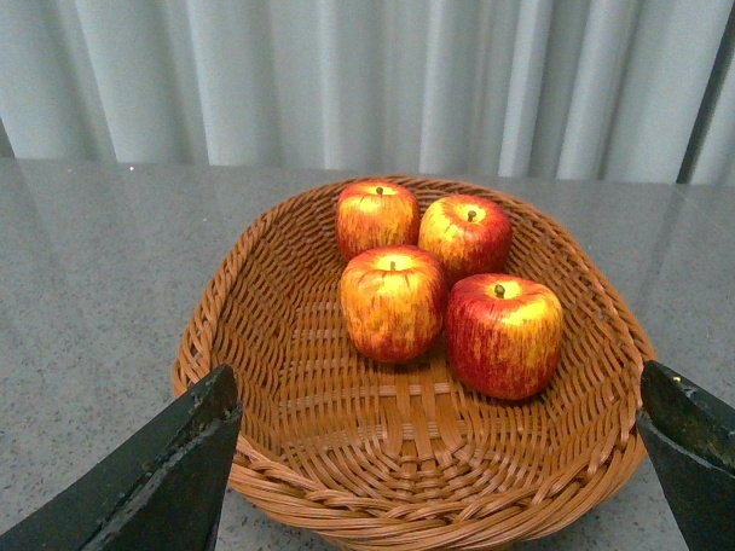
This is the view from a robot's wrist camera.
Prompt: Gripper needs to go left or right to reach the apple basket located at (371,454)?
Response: Left

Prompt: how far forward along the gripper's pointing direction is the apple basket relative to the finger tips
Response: 86 millimeters

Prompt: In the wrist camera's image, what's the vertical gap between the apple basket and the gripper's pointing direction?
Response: 134 millimeters down

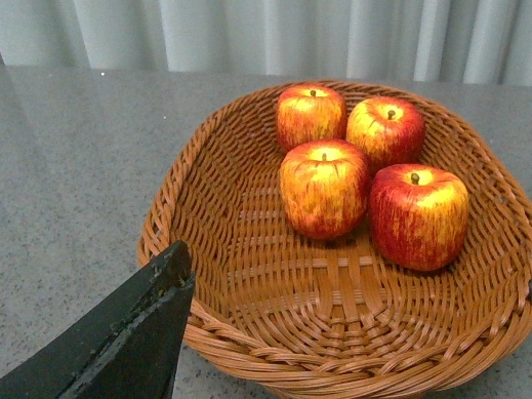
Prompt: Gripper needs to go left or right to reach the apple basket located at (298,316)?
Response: Left

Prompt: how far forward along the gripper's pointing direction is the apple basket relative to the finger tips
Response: 86 millimeters

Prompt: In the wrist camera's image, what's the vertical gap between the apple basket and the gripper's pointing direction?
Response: 133 millimeters down

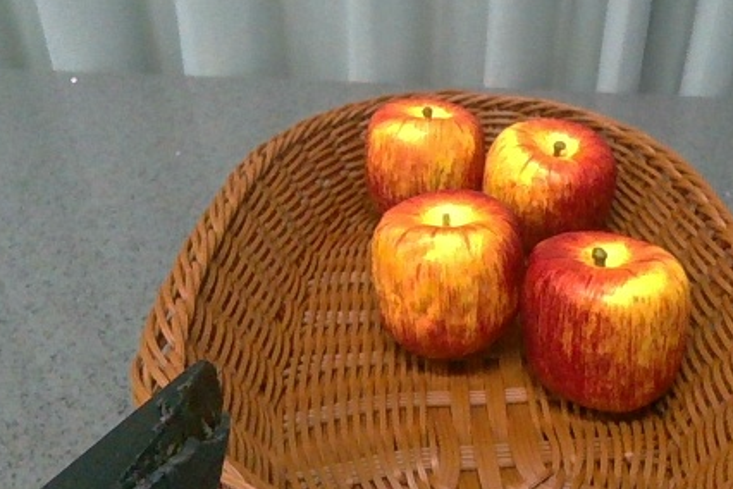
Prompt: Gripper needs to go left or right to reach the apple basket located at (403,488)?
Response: Left

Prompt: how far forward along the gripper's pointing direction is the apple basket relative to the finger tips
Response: 85 millimeters

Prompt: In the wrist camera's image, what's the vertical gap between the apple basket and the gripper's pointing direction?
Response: 132 millimeters down

